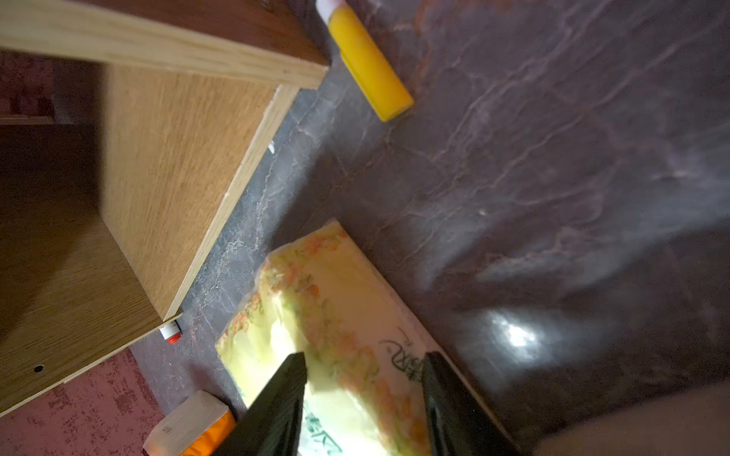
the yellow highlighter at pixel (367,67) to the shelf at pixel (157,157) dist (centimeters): 16.3
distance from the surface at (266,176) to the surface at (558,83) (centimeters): 13.7
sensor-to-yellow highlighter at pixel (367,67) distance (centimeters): 9.0
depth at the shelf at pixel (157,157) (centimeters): 17.3
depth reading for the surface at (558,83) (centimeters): 7.3
